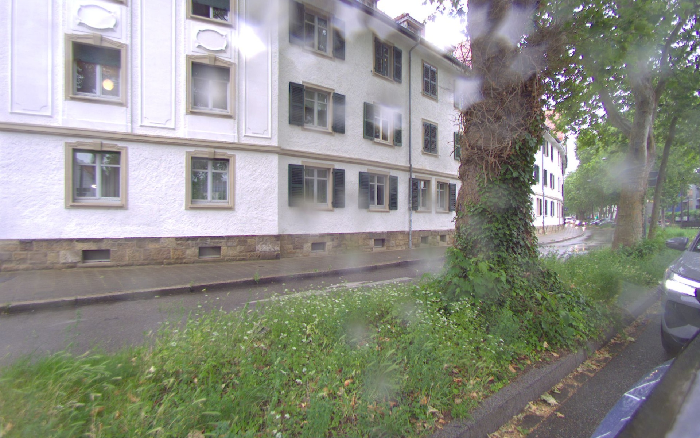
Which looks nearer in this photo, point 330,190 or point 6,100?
point 6,100

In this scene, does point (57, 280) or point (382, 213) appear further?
point (382, 213)

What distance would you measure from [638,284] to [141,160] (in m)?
12.5

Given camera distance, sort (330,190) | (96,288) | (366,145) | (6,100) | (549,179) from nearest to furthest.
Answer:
1. (96,288)
2. (6,100)
3. (330,190)
4. (366,145)
5. (549,179)

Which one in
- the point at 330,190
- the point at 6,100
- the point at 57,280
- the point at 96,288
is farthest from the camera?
the point at 330,190

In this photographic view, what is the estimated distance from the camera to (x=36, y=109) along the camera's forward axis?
10.0 metres

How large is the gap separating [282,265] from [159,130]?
561 centimetres

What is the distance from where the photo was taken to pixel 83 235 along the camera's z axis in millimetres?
10484

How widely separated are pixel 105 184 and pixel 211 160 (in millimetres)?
3204

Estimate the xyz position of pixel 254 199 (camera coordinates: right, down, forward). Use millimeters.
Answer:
(-3128, -508, 12501)

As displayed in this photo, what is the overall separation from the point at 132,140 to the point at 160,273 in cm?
422

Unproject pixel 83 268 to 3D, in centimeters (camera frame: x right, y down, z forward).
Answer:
(-744, 147, 1029)

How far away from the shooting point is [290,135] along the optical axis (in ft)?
44.1

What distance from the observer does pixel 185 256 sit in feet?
37.7

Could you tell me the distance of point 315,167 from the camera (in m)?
14.3

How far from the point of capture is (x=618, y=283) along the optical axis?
5702mm

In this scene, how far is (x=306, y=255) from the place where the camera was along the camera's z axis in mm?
13721

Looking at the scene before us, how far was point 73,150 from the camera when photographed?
10.5 meters

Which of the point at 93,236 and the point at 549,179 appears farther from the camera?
the point at 549,179

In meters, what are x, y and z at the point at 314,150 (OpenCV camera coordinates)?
(-1.22, -2.39, 14.03)

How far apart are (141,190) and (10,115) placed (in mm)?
3617

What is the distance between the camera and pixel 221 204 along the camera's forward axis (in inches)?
471

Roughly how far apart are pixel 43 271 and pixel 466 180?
11146 millimetres
